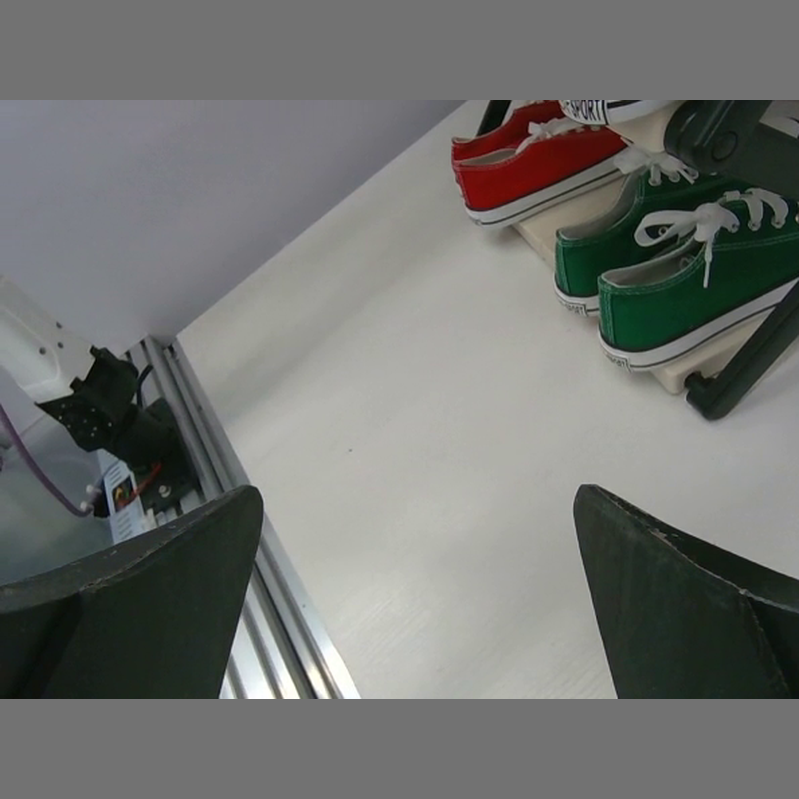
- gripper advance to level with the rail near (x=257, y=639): 6.7 cm
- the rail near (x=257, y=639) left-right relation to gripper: left
